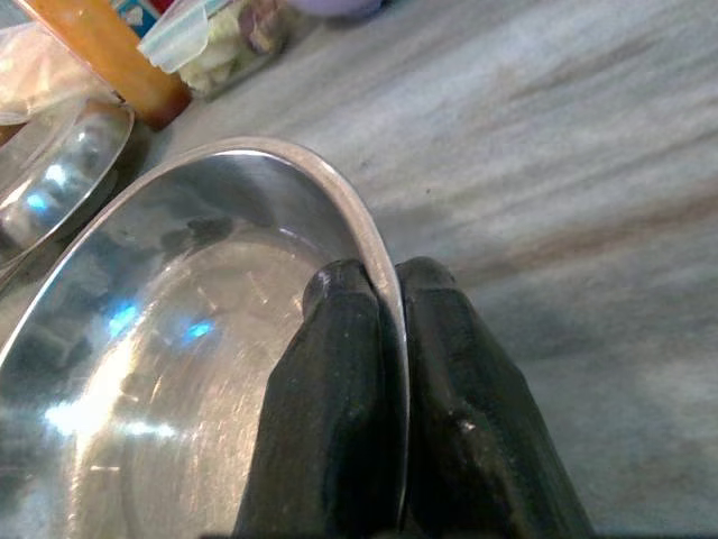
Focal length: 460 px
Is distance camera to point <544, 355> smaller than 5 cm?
No

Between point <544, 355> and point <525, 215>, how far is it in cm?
4.4 cm

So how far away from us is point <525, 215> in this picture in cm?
13.3 cm

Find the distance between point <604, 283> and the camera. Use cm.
10.9 cm

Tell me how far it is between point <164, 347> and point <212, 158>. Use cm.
7.4 cm

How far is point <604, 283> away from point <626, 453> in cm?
3.9 cm

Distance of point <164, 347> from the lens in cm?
16.6 cm

